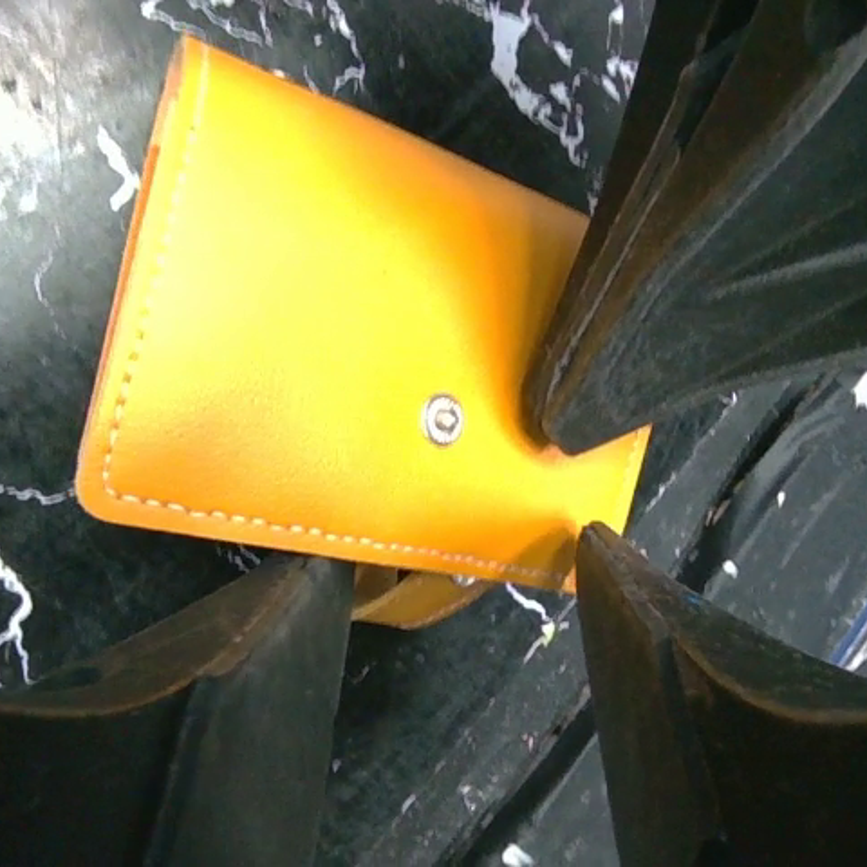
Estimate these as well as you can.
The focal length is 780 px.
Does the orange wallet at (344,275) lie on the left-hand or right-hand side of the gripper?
The answer is left.
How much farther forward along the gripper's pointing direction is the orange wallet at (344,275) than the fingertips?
It's 0.014 m.
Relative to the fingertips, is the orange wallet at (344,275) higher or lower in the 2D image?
In the 2D image, the orange wallet at (344,275) appears higher than the fingertips.
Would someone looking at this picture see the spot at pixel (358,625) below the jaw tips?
Yes.
